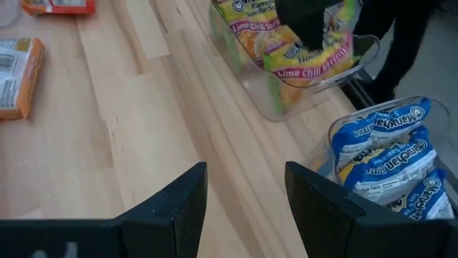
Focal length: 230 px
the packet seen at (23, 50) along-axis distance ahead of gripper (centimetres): 26.6
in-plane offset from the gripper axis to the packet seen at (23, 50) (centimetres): left 31.4, up 4.8
